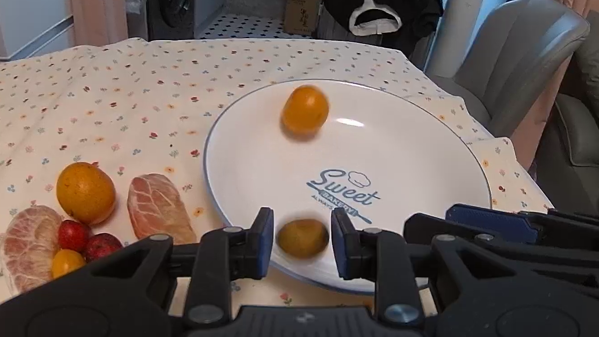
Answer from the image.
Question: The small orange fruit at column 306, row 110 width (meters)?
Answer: Roughly 0.035m.

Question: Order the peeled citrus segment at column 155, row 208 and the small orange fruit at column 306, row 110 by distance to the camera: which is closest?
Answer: The peeled citrus segment.

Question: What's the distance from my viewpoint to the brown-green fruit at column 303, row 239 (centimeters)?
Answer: Roughly 13.3cm.

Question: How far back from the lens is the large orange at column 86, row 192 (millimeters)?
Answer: Roughly 174mm.

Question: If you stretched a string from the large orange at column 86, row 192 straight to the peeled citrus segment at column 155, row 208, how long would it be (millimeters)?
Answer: Roughly 47mm.

